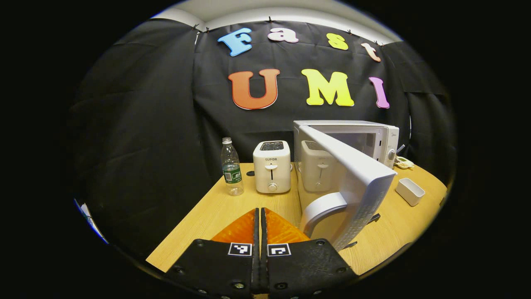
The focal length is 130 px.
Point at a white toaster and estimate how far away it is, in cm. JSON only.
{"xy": [271, 162], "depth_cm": 39.1}
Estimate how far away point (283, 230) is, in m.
0.092
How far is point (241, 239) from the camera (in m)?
0.078
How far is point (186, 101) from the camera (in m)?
0.615
